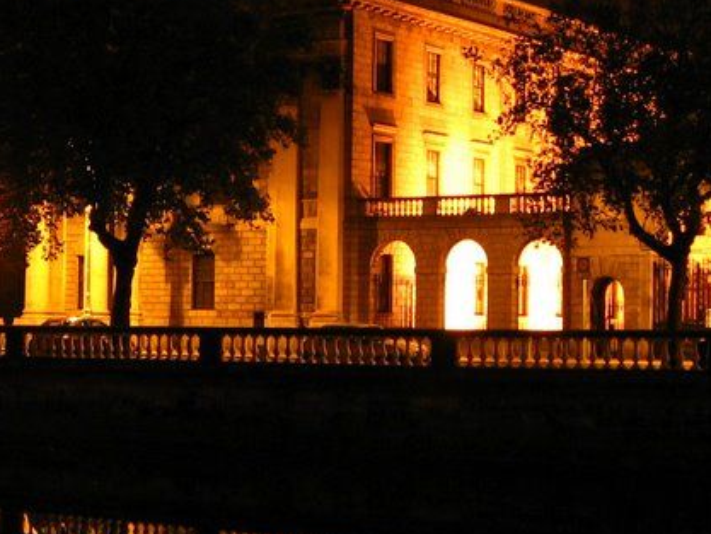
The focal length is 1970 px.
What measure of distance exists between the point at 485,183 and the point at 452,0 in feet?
20.2

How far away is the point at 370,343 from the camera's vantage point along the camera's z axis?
35473 millimetres

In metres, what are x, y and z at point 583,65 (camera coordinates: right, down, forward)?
(5.14, -4.54, 44.70)

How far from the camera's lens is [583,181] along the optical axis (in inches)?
1683

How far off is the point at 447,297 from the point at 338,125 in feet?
19.8

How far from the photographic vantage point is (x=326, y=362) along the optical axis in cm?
3609

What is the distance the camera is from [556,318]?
196 ft

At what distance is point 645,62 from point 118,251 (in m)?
12.8

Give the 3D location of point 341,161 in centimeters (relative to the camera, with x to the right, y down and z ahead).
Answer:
(-40, -313, 5827)

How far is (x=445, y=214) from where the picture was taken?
57.4 m

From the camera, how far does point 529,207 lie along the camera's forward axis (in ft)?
183

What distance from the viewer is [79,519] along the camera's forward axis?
1072 inches

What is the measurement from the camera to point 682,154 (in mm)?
41234

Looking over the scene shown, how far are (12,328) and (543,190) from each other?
48.6 feet

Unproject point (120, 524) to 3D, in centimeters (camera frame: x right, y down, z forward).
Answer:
(-320, 350, 2675)

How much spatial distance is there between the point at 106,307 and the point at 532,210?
49.2 feet

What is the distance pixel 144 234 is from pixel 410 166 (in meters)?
15.9

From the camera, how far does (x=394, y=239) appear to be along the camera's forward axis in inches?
2296
